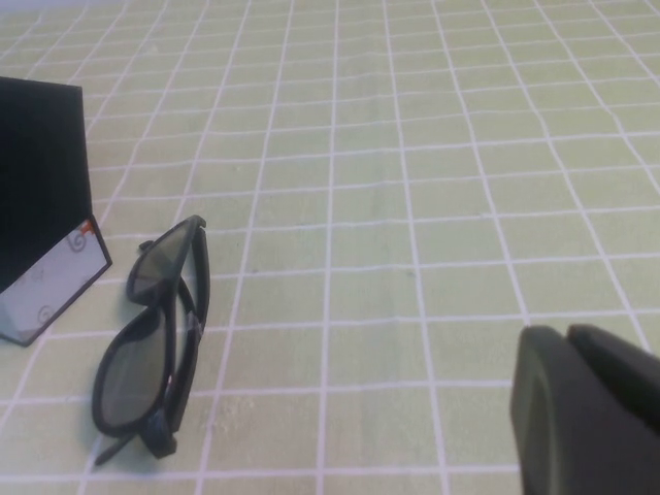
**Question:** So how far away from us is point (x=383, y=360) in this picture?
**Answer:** 31.2 centimeters

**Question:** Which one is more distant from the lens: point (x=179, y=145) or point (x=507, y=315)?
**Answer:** point (x=179, y=145)

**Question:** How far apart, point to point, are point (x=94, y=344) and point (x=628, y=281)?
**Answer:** 28.9 centimeters

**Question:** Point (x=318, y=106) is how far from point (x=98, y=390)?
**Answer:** 31.2 centimeters

